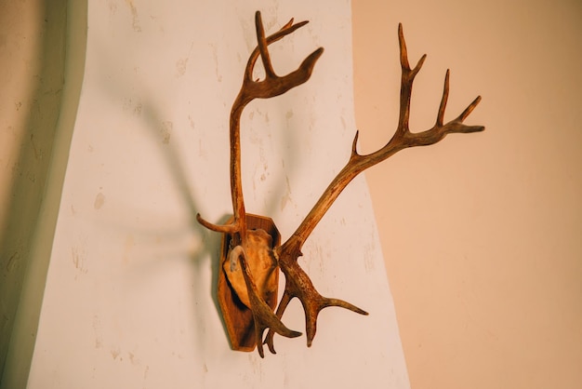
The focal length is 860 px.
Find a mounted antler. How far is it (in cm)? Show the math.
Pixel: (323, 205)
Edges: (231, 333), (401, 26)
Apparent size = √((401 - 231)² + (333 - 26)²) = 351 px
Actual size ≈ 75.0 cm
Depth = focal length × actual size / apparent size = 860 × 75.0 / 351 = 183.8 cm
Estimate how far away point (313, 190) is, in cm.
210.4
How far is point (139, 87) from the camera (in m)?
1.832
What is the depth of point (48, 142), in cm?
183.9
